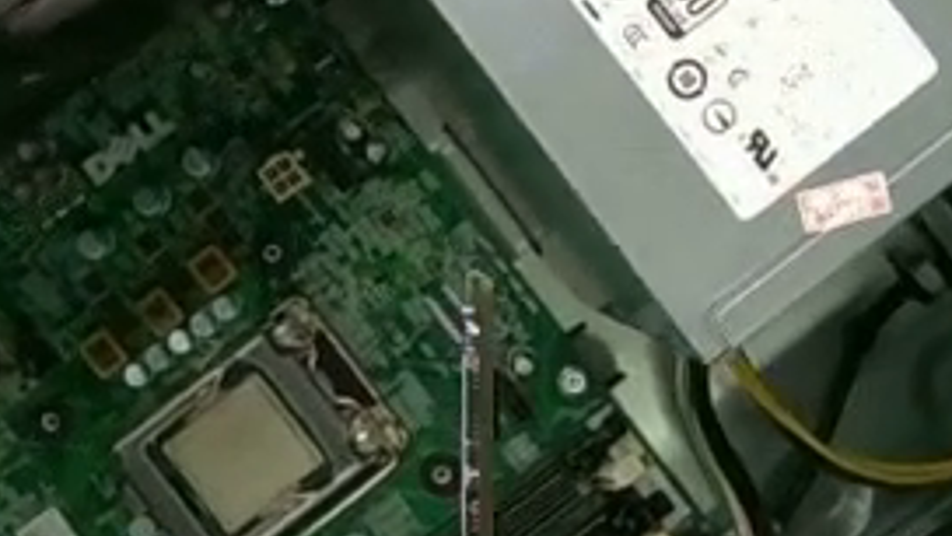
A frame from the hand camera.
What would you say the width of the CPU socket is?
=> 6.6 centimeters
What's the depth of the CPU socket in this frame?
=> 36.7 centimeters
